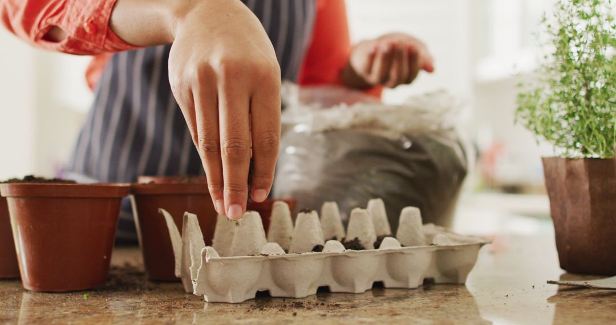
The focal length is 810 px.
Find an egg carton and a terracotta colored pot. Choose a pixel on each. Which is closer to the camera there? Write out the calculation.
Egg carton: pixel (317, 255), depth: about 68.0 cm
Terracotta colored pot: pixel (176, 206), depth: about 75.0 cm
Depths: 68.0 < 75.0
Answer: egg carton
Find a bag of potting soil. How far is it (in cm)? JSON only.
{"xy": [373, 154], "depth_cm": 95.9}
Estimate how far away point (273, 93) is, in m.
0.632
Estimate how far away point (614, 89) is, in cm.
74.7
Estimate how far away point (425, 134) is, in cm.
98.4
